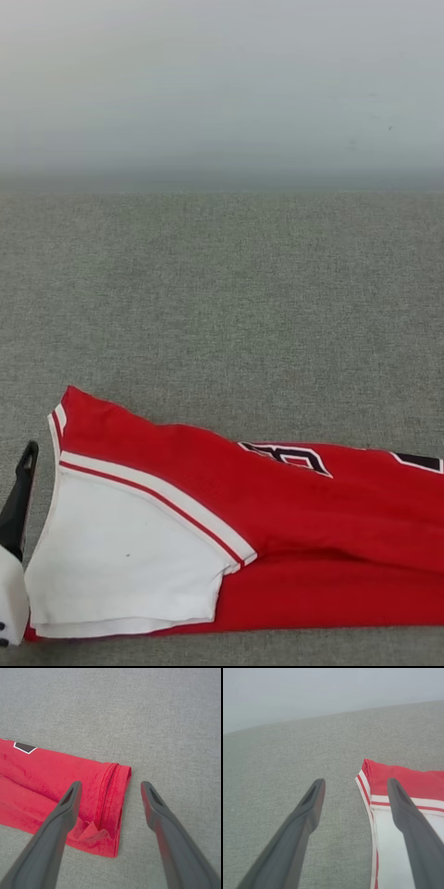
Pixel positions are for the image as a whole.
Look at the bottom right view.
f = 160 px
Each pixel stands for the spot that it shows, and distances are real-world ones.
distance the point at (309, 817) to the point at (248, 773) = 0.259 m
depth reading for the point at (352, 785) = 0.234 m
depth to the point at (309, 817) = 0.084 m
closer one (the point at (330, 804), the point at (248, 773)) = the point at (330, 804)
range to the point at (398, 820) = 0.079 m
measured depth of the point at (338, 885) = 0.168 m
depth reading for the point at (267, 832) = 0.220 m
